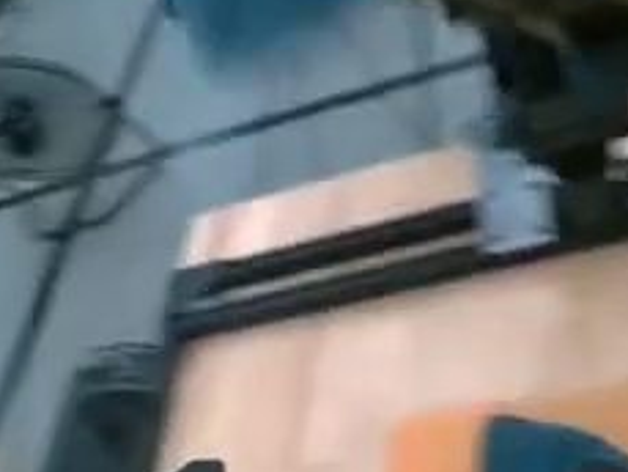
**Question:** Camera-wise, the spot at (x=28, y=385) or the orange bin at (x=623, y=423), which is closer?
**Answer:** The orange bin at (x=623, y=423).

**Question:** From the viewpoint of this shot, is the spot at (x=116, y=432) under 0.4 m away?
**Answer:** No.

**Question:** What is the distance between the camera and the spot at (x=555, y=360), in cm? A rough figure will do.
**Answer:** 63 cm.

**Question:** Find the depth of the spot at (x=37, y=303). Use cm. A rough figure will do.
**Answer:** 265 cm.

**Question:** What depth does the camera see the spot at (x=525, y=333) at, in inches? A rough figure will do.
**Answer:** 26 in.

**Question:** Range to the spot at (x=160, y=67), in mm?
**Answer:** 3580 mm.

